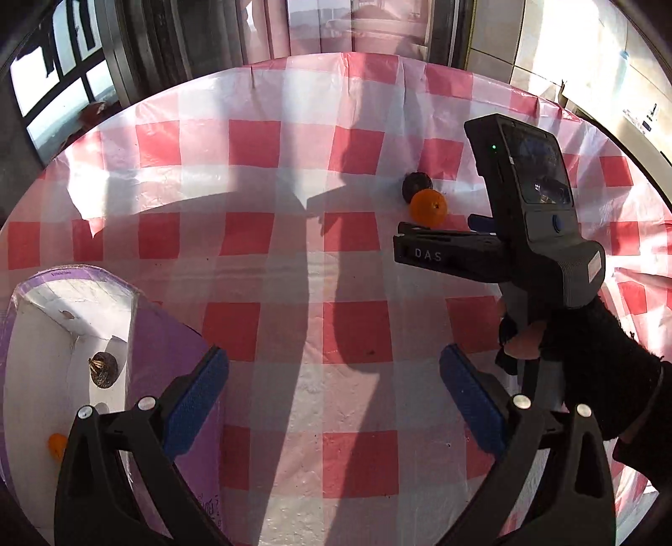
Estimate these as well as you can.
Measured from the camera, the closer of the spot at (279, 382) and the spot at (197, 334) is the spot at (197, 334).
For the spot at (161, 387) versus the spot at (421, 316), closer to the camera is the spot at (161, 387).
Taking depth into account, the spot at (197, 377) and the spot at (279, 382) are 4 inches apart.
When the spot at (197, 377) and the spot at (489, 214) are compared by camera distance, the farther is the spot at (489, 214).
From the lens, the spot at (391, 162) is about 10 inches away.
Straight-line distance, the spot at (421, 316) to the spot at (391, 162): 7 inches.
